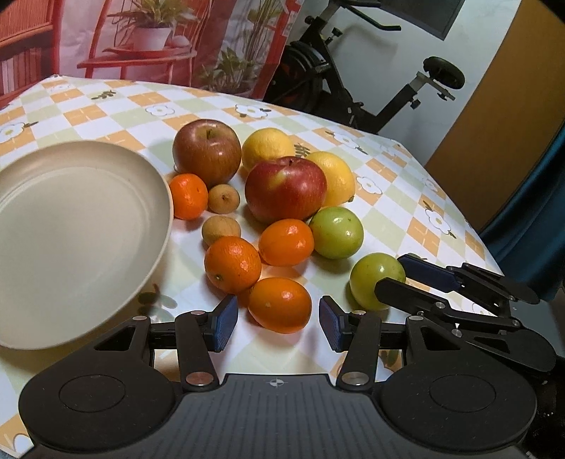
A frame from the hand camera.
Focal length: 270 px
Not the length, the width: how wide is the tangerine at (279, 305)?

3.9cm

Judging from the image, how far is the beige plate at (87, 211) from the orange at (232, 262)?

13.1cm

Give me the width of the orange at (232, 262), please.

3.6cm

How far is the exercise bike at (307, 63) located from the tangerine at (279, 305)?

134.9cm

How far does the orange at (232, 262) lie from the point of view of this shot?

15.8cm

